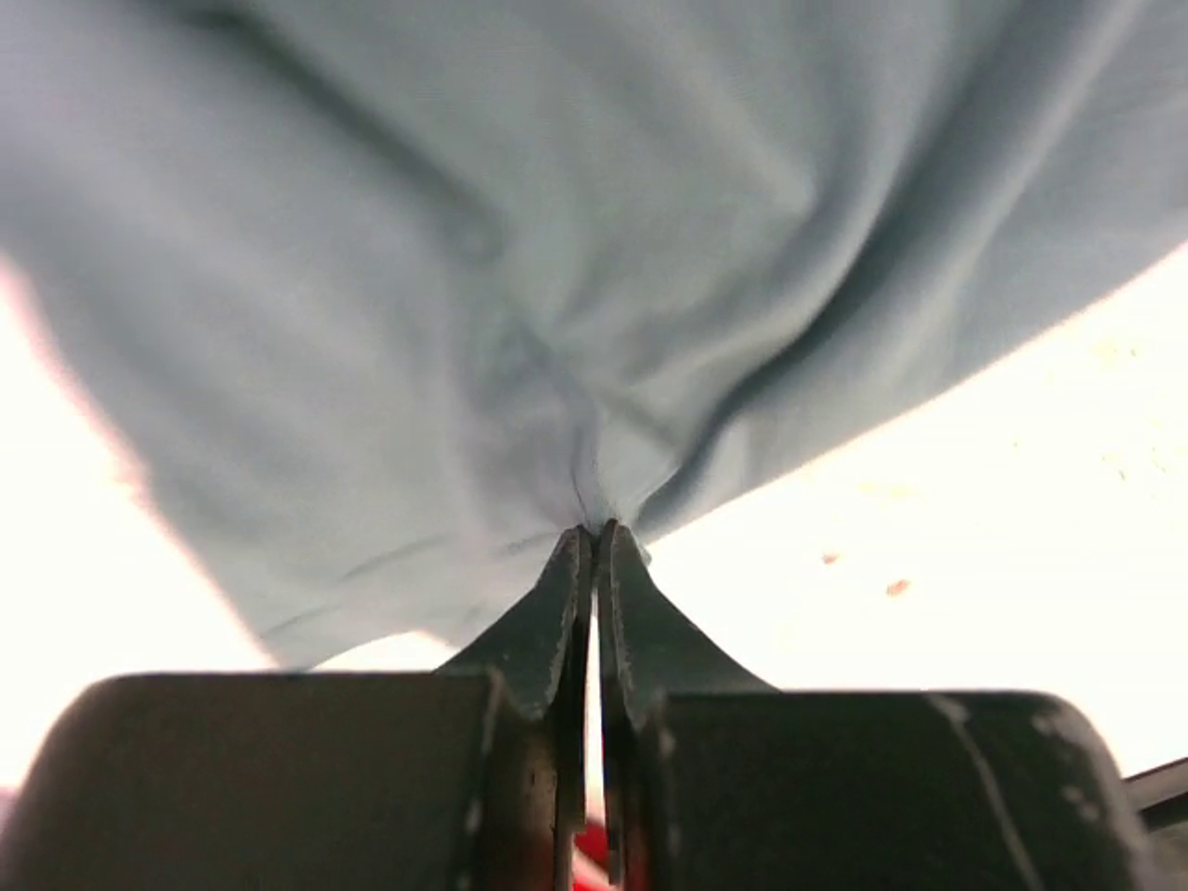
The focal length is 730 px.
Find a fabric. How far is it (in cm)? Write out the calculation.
Pixel: (422, 286)
Edges: (54, 333), (1034, 333)
Span in the image = 1034 - 54 = 980 px
Real span ≈ 26.4 cm
Depth = focal length * real span / span in the image = 730 * 26.4 / 980 = 19.7 cm
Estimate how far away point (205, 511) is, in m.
0.245
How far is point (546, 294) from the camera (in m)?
0.192
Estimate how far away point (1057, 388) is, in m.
0.192
